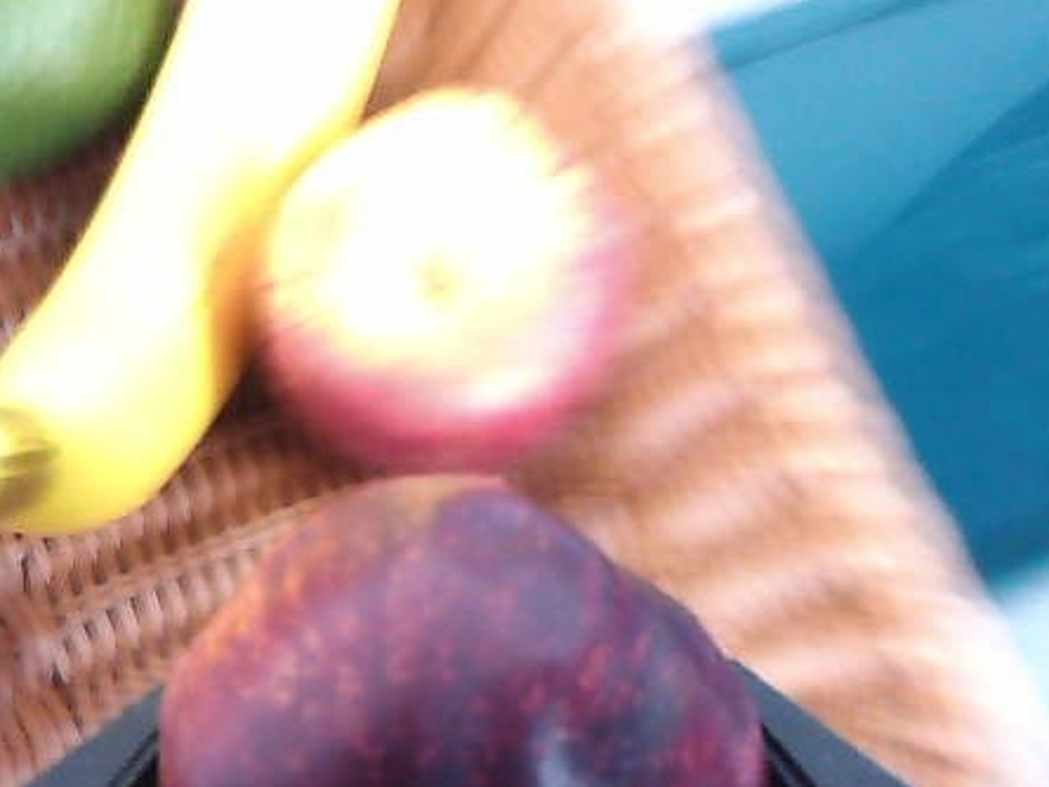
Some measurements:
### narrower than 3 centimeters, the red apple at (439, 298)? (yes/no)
No

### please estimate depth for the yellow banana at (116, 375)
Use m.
Looks like 0.19 meters.

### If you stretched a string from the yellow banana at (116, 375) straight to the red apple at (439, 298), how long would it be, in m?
I'd say 0.06 meters.

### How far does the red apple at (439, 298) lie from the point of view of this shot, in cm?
That's 19 centimeters.

